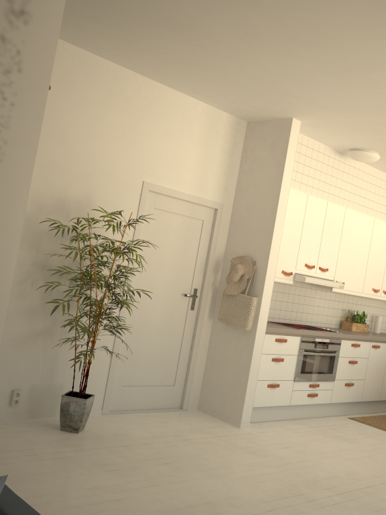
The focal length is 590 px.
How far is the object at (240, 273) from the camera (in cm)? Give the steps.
Edge pixels: (245, 256), (233, 295)
Actual span ~ 38.8 cm
Span in pixels = sqrt((245 - 233)**2 + (295 - 256)**2) = 41 px
Distance from the camera = focal length * actual span / span in pixels = 590 * 38.8 / 41 = 558.3 cm
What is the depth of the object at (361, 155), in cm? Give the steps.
Edge pixels: (347, 152), (379, 158)
Actual span ~ 35.1 cm
Span in pixels = sqrt((379 - 347)**2 + (158 - 152)**2) = 33 px
Distance from the camera = focal length * actual span / span in pixels = 590 * 35.1 / 33 = 627.5 cm
